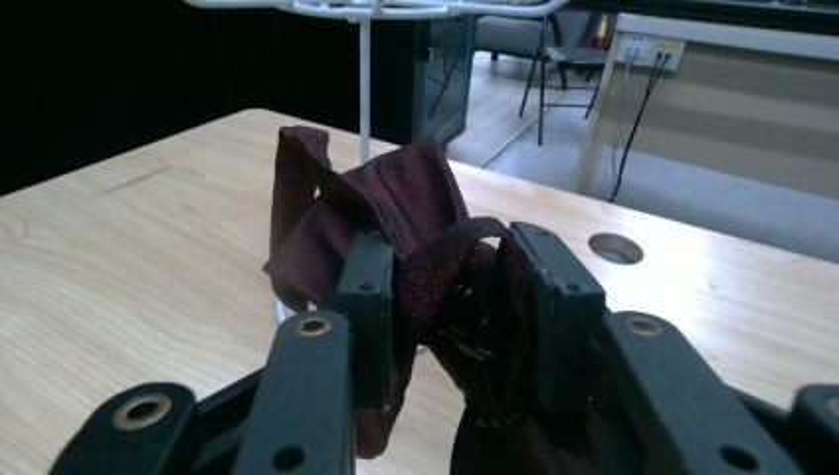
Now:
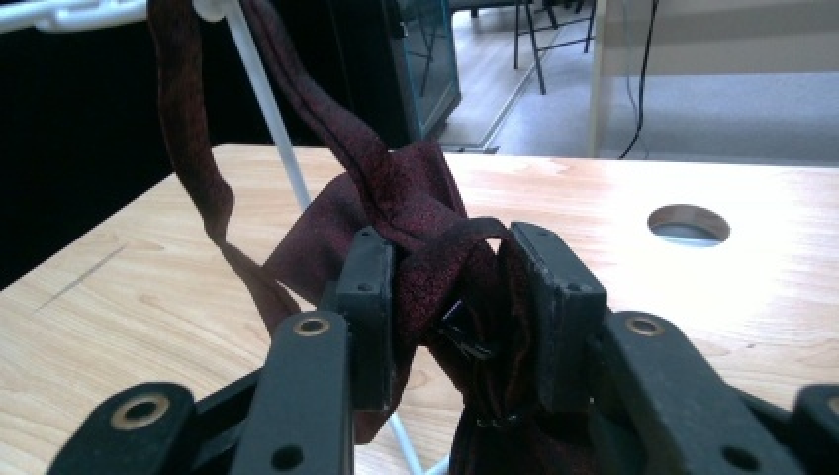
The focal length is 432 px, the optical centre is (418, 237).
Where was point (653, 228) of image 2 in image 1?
[593, 249]
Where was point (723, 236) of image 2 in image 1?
[637, 261]
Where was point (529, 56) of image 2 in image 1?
[534, 108]
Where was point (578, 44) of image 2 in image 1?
[580, 109]
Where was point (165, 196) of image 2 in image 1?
[209, 138]
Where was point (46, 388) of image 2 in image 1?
[105, 252]
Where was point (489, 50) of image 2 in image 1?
[500, 93]
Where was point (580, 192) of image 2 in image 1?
[546, 210]
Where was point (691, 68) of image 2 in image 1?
[669, 153]
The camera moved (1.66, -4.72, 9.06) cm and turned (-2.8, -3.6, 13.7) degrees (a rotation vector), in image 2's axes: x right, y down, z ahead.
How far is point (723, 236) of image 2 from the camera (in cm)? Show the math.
Match in image 1: (637, 261)
Lens distortion: small
Without the rotation = (637, 261) rotated by (2.8, 3.6, -13.7) degrees = (669, 183)
Disparity in x = 669 − 723 = -54 px
Pixels from centre = 669 − 418 = 251 px
Depth = (focal length × move right − pixels from centre × move ahead) ÷ disparity = (432 × 1.66 − 251 × 9.06) ÷ (-54) = (717.12 − 2274.06) ÷ (-54) = -1556.94 ÷ (-54) = 28.8 cm
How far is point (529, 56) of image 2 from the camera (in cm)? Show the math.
Match in image 1: (534, 108)
Lens distortion: small
Without the rotation = (534, 108) rotated by (2.8, 3.6, -13.7) degrees = (528, 54)
Disparity in y = 54 − 56 = -2 px, too small to triangulate
Estimated depth ≈ 260.6 cm
